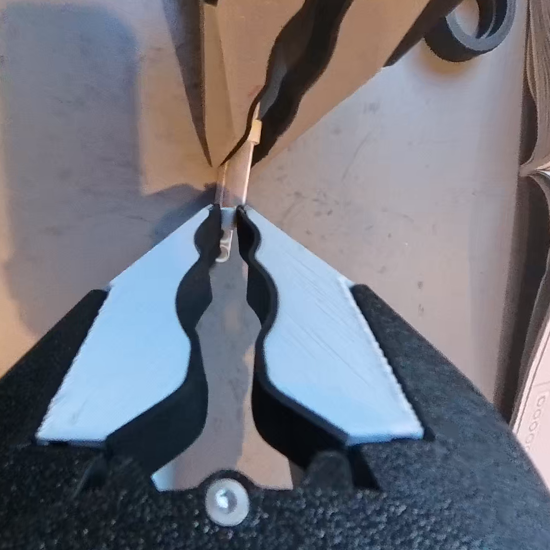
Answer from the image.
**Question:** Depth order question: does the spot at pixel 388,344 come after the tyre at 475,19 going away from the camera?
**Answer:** No

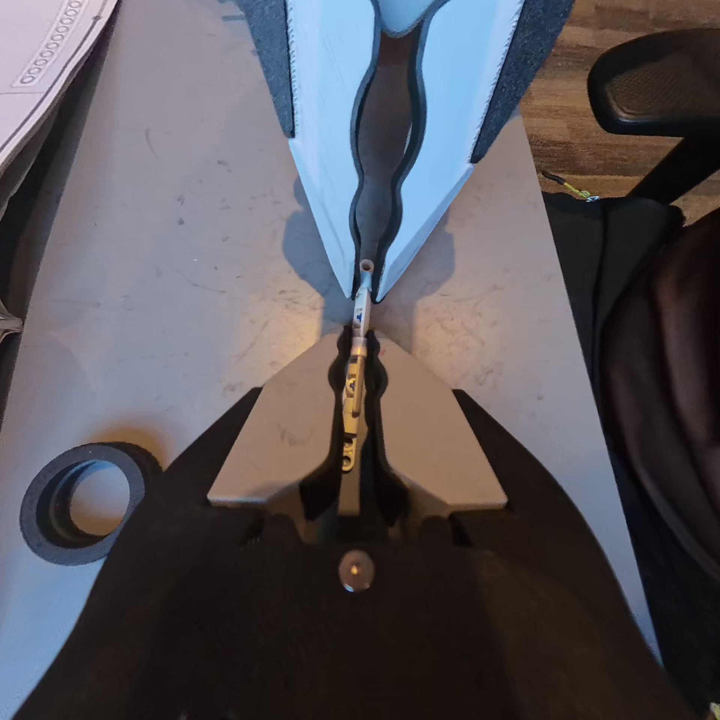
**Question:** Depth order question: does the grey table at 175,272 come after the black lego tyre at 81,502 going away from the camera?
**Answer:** Yes

